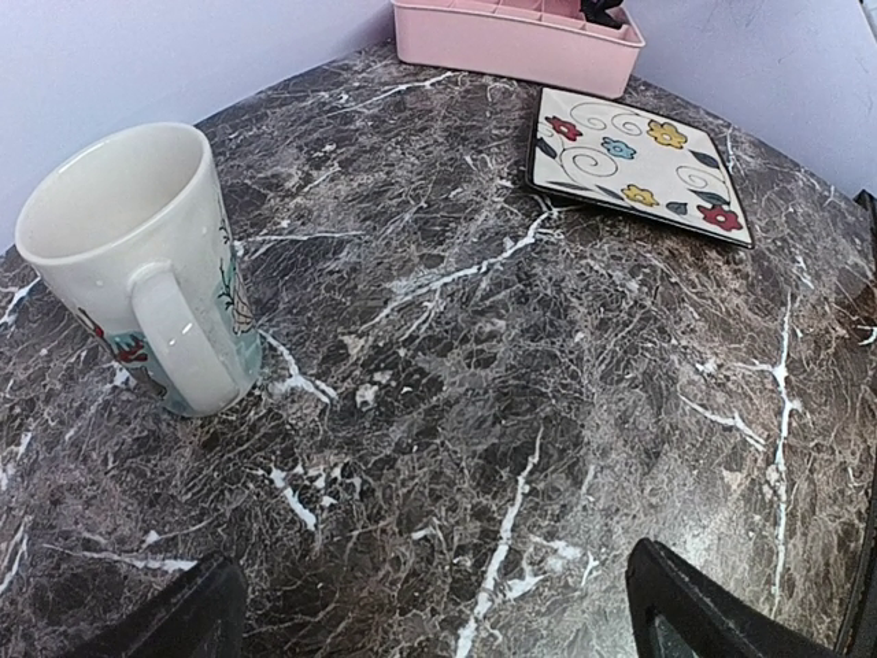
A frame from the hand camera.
lateral correction for the mug = left
the flowered plate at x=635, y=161 lateral position vs fingertips (centimetres; use signs: + is left) = -19.6
fingertips to the mug along approach axis (centimetres) = 6.7
the flowered plate distance along gripper axis (centimetres) = 37.4
